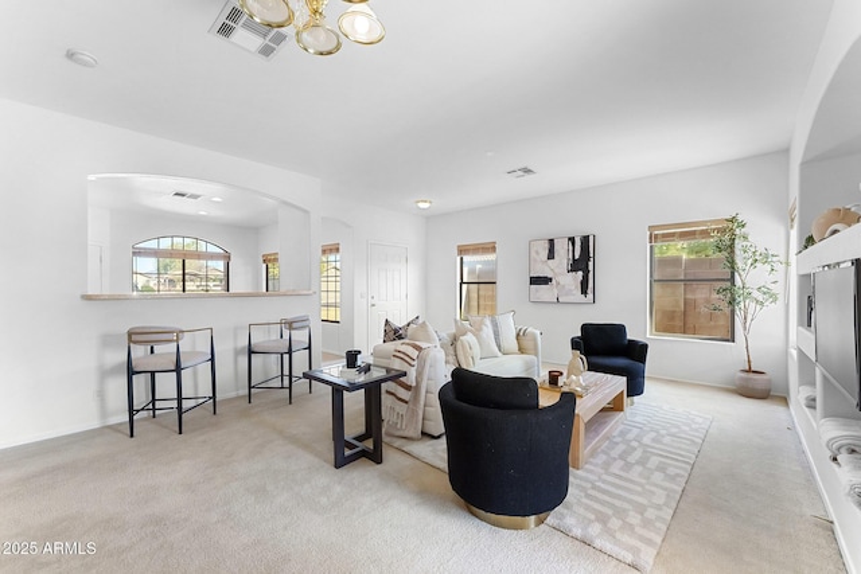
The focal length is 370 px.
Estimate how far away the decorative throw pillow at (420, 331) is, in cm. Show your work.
Edges: (406, 337), (439, 341)
Physical size ≈ 29.8 cm
Size in pixels = sqrt((439 - 406)^2 + (341 - 337)^2) = 33 px
Distance from the camera = focal length * physical size / size in pixels = 370 * 29.8 / 33 = 334.1 cm
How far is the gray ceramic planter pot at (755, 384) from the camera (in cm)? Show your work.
Edges: (735, 384), (771, 384)
Physical size ≈ 37.9 cm
Size in pixels = 771 - 735 = 36 px
Distance from the camera = focal length * physical size / size in pixels = 370 * 37.9 / 36 = 389.5 cm
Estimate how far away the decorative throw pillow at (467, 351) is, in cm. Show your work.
Edges: (467, 332), (472, 370)
Physical size ≈ 34.7 cm
Size in pixels = sqrt((472 - 467)^2 + (370 - 332)^2) = 38 px
Distance from the camera = focal length * physical size / size in pixels = 370 * 34.7 / 38 = 337.9 cm
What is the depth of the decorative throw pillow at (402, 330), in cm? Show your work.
Edges: (383, 325), (418, 321)
Physical size ≈ 34.1 cm
Size in pixels = sqrt((418 - 383)^2 + (325 - 321)^2) = 35 px
Distance from the camera = focal length * physical size / size in pixels = 370 * 34.1 / 35 = 360.5 cm
